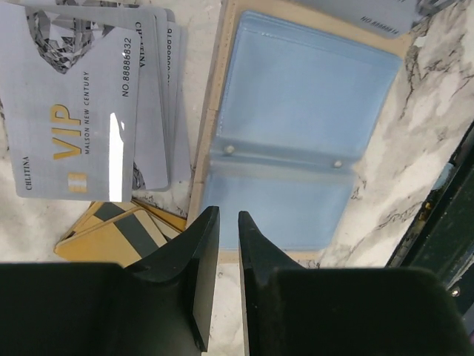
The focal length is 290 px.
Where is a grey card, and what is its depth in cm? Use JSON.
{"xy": [68, 90], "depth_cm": 12.6}
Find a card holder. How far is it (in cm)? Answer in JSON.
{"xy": [306, 89], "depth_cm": 15.1}
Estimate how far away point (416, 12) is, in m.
0.134
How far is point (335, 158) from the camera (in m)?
0.178
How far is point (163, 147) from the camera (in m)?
0.149
